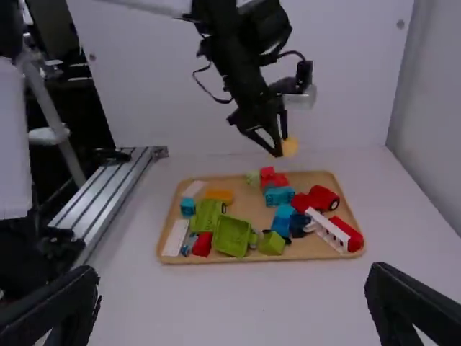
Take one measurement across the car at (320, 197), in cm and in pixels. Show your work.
Real size ~ 9.6 cm
Endpoints: (292, 199), (339, 197)
Size in pixels = sqrt((339 - 292)**2 + (199 - 197)**2) = 47 px
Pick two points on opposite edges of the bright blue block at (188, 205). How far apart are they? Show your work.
Real size ~ 4.2 cm
Endpoints: (188, 197), (188, 217)
Size in pixels = 217 - 197 = 20 px
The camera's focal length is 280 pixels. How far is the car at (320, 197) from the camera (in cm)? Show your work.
Depth = focal length * real size / size in pixels = 280 * 9.6 / 47 = 57.2 cm
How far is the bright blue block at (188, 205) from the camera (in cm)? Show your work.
Depth = focal length * real size / size in pixels = 280 * 4.2 / 20 = 58.8 cm
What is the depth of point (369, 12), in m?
0.63
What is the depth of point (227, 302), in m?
0.44
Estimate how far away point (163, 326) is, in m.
0.41
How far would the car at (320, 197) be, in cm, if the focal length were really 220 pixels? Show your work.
Depth = focal length * real size / size in pixels = 220 * 9.6 / 47 = 44.9 cm
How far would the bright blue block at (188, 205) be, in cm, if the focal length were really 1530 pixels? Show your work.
Depth = focal length * real size / size in pixels = 1530 * 4.2 / 20 = 321.3 cm
